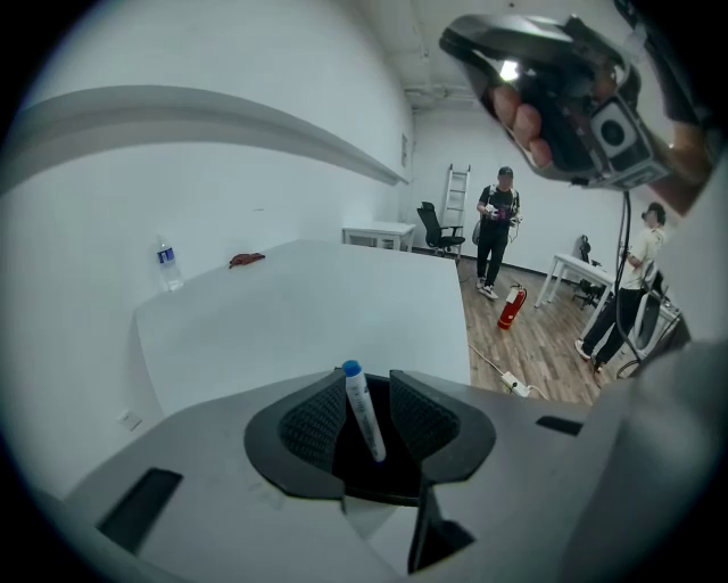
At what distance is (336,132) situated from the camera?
821 mm

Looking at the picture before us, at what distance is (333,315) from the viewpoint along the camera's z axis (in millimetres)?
363

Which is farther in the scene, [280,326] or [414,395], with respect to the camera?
[280,326]

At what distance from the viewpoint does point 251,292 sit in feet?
1.466

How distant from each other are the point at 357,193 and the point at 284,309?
1494mm

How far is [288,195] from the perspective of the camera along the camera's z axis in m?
0.840

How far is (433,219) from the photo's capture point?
2.520m

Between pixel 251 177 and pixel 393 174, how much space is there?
2.039 meters

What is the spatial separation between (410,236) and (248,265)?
5.505 feet

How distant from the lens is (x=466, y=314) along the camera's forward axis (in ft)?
4.920

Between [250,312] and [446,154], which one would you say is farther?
[446,154]

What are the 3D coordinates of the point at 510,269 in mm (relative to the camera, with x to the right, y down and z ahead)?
(2773, -400, 2713)

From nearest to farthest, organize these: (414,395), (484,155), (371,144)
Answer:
(414,395)
(371,144)
(484,155)

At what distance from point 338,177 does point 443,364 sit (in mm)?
1410

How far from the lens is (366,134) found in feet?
3.746

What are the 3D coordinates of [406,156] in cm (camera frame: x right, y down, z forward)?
(66.6, -216.5, 233.3)

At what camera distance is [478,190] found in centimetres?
248.9
